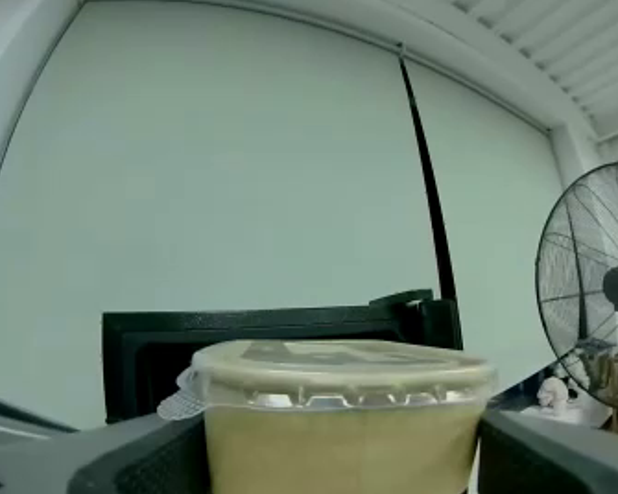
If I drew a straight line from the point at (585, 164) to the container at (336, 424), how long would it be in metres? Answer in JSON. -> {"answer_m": 3.203}
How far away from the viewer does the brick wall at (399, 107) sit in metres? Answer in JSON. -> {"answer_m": null}
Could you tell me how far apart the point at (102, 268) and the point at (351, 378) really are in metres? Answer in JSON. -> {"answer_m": 0.946}
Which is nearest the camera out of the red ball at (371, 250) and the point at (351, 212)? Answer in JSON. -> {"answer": null}
